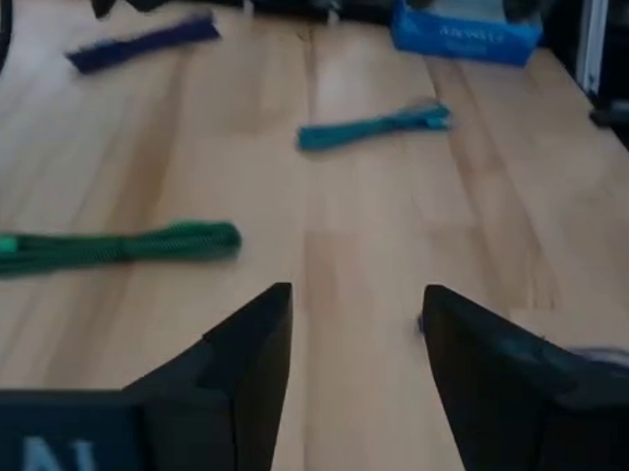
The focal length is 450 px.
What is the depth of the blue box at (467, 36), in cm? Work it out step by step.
Physical size ≈ 18.0 cm
Endpoints: (393, 19), (530, 52)
Apparent size = √((530 - 393)² + (52 - 19)²) = 141 px
Distance from the camera = focal length · physical size / apparent size = 450 · 18.0 / 141 = 57.4 cm
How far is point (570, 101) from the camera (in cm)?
53.4
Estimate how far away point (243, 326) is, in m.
0.081
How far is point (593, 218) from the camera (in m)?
0.392
